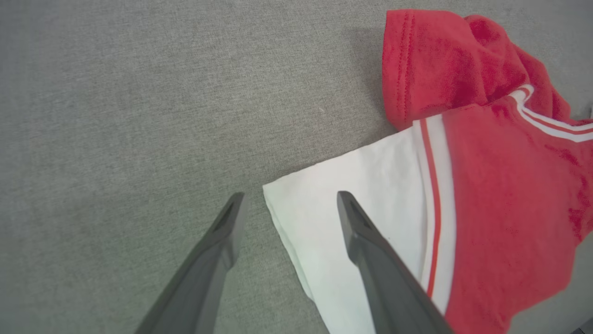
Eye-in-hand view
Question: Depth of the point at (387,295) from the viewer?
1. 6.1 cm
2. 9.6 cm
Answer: 1

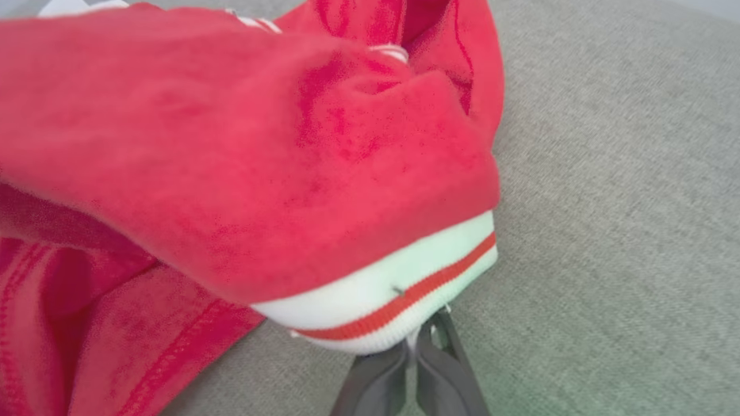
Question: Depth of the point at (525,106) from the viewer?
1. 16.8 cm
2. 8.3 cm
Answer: 1

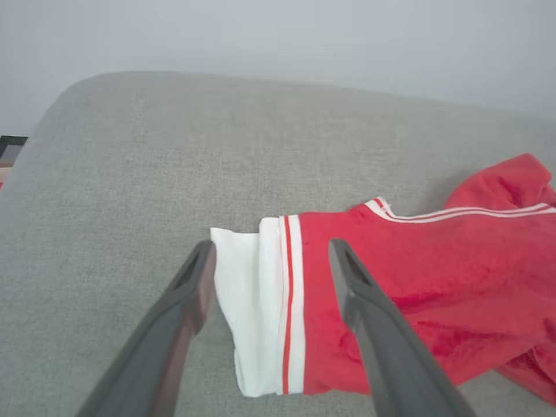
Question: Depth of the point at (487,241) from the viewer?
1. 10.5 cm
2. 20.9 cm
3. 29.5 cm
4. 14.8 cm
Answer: 2

